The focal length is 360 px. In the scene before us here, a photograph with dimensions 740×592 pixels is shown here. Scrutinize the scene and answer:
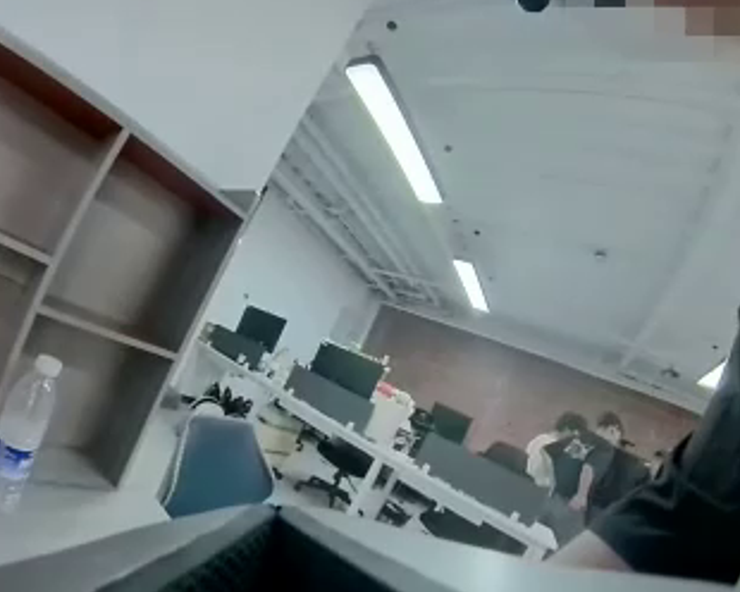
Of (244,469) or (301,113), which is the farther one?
(244,469)

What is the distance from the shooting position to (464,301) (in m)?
4.816

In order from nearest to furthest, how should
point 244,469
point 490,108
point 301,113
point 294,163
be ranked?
point 301,113, point 244,469, point 490,108, point 294,163

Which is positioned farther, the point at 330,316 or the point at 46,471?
the point at 330,316

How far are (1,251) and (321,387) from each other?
2471 mm

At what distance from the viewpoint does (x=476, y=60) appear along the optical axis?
1.889 meters

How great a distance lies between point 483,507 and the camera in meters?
1.942

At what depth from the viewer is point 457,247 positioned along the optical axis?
3880 mm

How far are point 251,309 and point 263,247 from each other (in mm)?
833

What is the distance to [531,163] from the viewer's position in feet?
8.045

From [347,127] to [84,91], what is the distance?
2673 mm

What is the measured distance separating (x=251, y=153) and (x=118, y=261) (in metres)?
0.359

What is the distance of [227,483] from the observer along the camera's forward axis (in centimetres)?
87.4

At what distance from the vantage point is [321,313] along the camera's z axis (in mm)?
4678

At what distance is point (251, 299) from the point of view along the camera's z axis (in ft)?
12.457

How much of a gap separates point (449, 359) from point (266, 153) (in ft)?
14.459

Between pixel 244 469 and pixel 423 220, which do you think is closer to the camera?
pixel 244 469

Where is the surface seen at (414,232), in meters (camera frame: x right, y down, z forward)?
(0.479, -0.677, 3.963)

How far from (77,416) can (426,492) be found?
6.880ft

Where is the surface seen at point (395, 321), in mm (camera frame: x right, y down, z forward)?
(369, 358, 5310)

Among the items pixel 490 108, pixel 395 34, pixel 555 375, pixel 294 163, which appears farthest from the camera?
pixel 555 375

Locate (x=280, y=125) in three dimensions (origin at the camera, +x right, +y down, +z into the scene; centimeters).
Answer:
(-18.5, -38.8, 76.4)

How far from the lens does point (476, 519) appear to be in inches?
74.95
